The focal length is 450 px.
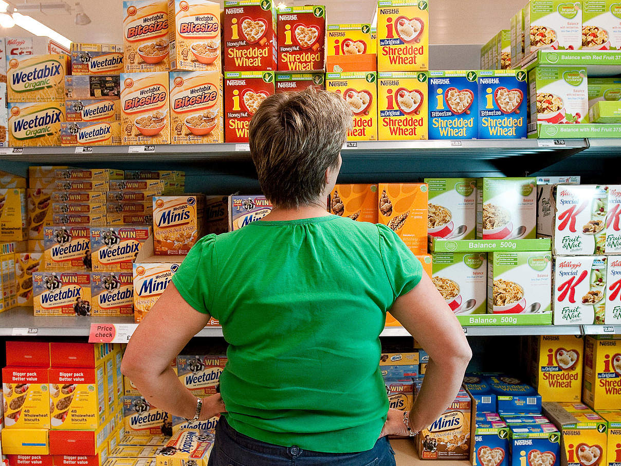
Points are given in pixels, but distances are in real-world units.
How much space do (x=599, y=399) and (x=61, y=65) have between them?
9.25 feet

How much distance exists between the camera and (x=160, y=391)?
119 centimetres

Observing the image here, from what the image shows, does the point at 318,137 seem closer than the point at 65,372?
Yes

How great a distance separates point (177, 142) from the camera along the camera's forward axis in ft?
6.02

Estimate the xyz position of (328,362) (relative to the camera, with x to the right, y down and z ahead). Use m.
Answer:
(0.04, 0.29, 1.03)

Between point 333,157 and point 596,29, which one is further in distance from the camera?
point 596,29

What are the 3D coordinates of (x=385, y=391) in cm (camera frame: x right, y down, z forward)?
(20, 41, 118)

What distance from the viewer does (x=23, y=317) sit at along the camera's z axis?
206 centimetres

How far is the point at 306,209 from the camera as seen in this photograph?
3.58 ft

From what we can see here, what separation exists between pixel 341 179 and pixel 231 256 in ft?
4.82

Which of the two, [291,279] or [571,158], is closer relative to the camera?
[291,279]

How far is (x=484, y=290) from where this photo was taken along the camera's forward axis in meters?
1.94

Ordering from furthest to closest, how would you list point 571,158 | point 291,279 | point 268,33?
point 571,158 → point 268,33 → point 291,279

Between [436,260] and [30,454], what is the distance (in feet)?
6.36

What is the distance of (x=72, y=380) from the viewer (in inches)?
76.3

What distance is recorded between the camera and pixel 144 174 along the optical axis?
215 centimetres

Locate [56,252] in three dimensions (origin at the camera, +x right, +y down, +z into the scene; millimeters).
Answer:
(-1168, 89, 2088)

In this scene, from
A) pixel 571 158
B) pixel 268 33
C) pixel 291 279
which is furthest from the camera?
pixel 571 158

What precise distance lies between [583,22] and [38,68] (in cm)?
237

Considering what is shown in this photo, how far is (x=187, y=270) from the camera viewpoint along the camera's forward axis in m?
1.04

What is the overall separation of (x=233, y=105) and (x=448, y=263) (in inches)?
43.7

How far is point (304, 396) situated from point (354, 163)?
1.57m

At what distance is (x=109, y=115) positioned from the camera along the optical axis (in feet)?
6.42
